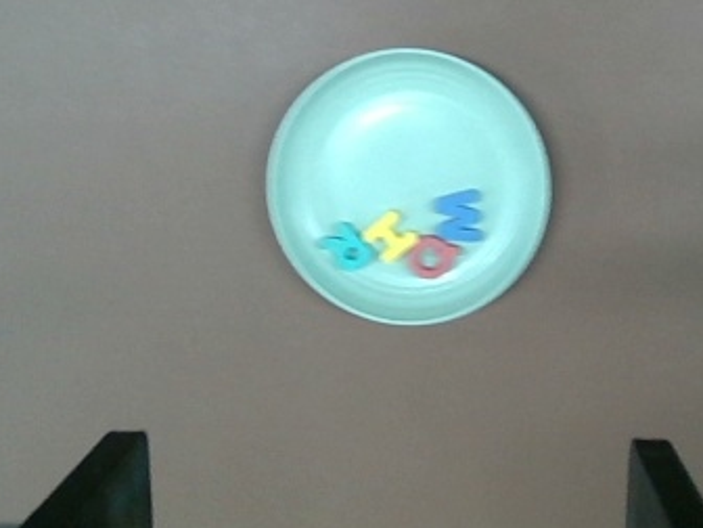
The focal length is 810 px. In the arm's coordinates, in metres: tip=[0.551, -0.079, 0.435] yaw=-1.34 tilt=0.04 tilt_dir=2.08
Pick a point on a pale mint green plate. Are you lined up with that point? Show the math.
Pale mint green plate: pixel (400, 130)
Where the gripper would land: (451, 198)
Gap right in the image ≈ -0.037 m
Gap up in the image ≈ 0.050 m
Image right, in the arm's axes = (cos(yaw), sin(yaw)) = (cos(-1.34), sin(-1.34)) = (0.229, -0.973)
Image up, in the arm's axes = (-sin(yaw), cos(yaw)) = (0.973, 0.229)
Move = gap right · image right + gap up · image up = -0.037 · (0.229, -0.973) + 0.050 · (0.973, 0.229) = (0.040, 0.047) m
Goal = tip + move = (0.551, -0.079) + (0.040, 0.047) = (0.591, -0.032) m
Distance to move = √(0.040² + 0.047²) = 0.062 m
Lined up (within 0.02 m)? 0.062 ≥ 0.02, so no
